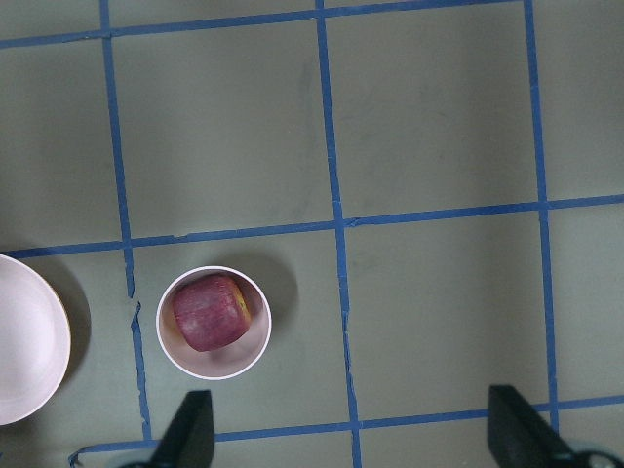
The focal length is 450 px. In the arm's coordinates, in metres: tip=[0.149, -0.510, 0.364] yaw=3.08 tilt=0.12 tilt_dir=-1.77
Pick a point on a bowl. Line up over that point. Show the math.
Bowl: pixel (228, 361)
Spot straight below the gripper: (323, 289)
Gap right in the image ≈ -0.106 m
Gap up in the image ≈ -0.074 m
Image right, in the arm's axes = (cos(yaw), sin(yaw)) = (cos(3.08), sin(3.08)) = (-0.998, 0.062)
Image up, in the arm's axes = (-sin(yaw), cos(yaw)) = (-0.062, -0.998)
Move = gap right × image right + gap up × image up = -0.106 × (-0.998, 0.062) + (-0.074) × (-0.062, -0.998) = (0.110, 0.067) m
Target = tip + move = (0.149, -0.510) + (0.110, 0.067) = (0.259, -0.443) m
Distance to move = √(0.110² + 0.067²) = 0.129 m
Lined up before the move (within 0.02 m)? 0.129 ≥ 0.02, so no
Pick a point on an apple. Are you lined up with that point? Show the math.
Apple: pixel (211, 312)
Spot straight below the gripper: (323, 289)
Gap right in the image ≈ -0.117 m
Gap up in the image ≈ -0.015 m
Image right, in the arm's axes = (cos(yaw), sin(yaw)) = (cos(3.08), sin(3.08)) = (-0.998, 0.062)
Image up, in the arm's axes = (-sin(yaw), cos(yaw)) = (-0.062, -0.998)
Move = gap right × image right + gap up × image up = -0.117 × (-0.998, 0.062) + (-0.015) × (-0.062, -0.998) = (0.118, 0.008) m
Target = tip + move = (0.149, -0.510) + (0.118, 0.008) = (0.267, -0.502) m
Distance to move = √(0.118² + 0.008²) = 0.118 m
Lined up (within 0.02 m)? 0.118 ≥ 0.02, so no
